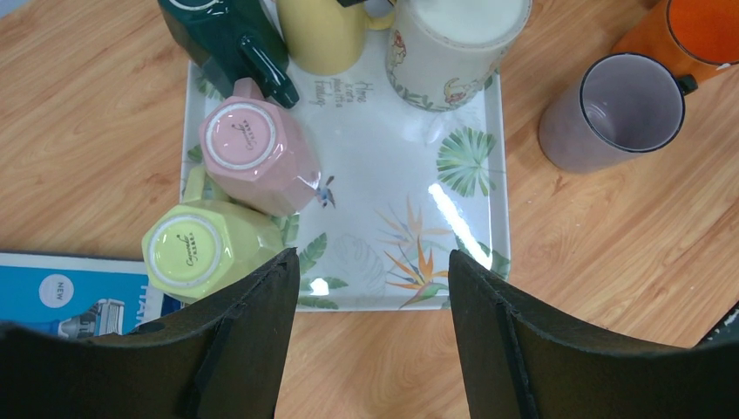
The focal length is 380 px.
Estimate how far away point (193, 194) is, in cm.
27.7
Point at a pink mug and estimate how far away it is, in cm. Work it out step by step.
Location: (260, 161)
Endpoints: (226, 192), (294, 118)
Size in pixels = √((294 - 226)² + (192 - 118)²) = 100 px
Real size ≈ 7.3 cm
Depth = focal length × real size / size in pixels = 380 × 7.3 / 100 = 27.7 cm
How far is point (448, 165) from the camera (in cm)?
37.7
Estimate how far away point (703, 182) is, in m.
0.39
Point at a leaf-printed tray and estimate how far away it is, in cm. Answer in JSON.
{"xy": [409, 204], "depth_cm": 36.9}
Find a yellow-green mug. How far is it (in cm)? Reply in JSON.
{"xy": [211, 240], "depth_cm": 24.7}
